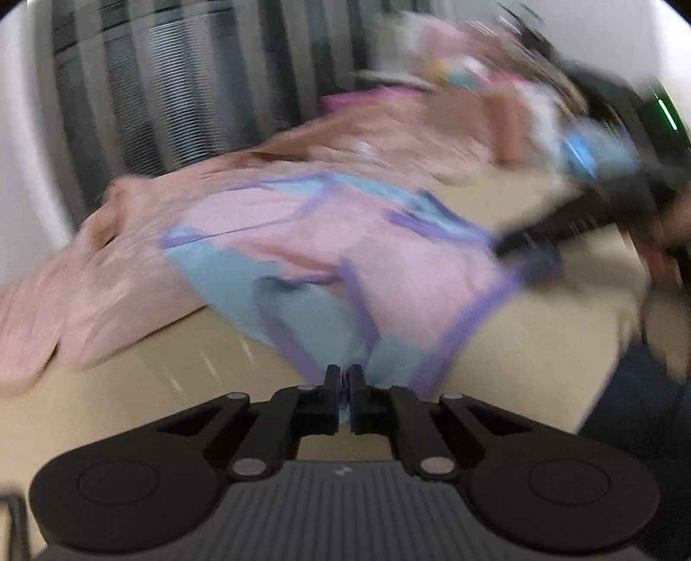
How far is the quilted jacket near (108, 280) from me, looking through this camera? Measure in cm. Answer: 33.6 cm
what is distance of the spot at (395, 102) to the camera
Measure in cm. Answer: 60.5 cm
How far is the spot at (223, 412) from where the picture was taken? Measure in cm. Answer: 8.1 cm
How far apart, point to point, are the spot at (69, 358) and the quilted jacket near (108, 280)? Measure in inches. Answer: 5.3 in
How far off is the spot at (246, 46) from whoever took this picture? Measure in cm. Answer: 63.1 cm
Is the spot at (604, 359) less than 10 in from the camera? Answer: yes
